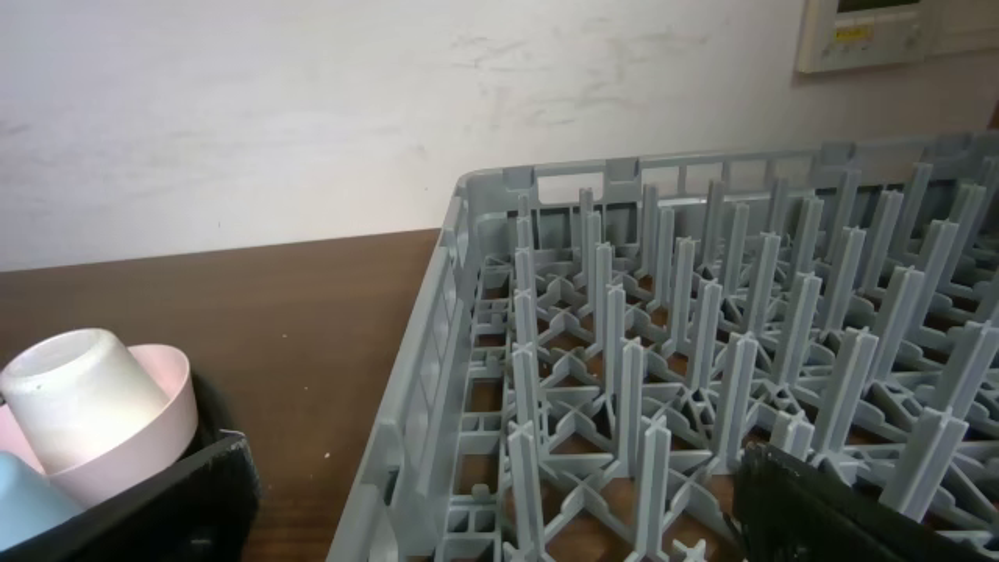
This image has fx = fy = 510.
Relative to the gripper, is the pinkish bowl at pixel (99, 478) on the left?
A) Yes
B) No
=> A
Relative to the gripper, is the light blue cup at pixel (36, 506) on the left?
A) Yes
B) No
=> A
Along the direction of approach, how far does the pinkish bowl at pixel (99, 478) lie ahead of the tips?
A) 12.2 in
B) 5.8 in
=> B
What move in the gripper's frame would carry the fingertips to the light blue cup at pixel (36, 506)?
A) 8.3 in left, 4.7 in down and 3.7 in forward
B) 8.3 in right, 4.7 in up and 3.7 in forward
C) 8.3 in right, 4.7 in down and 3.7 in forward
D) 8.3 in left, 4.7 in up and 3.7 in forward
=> A
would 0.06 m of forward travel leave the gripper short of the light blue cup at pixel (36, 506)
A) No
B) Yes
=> B
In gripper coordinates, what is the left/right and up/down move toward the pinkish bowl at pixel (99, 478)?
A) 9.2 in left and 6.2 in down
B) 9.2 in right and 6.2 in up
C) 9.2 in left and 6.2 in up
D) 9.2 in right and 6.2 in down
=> A
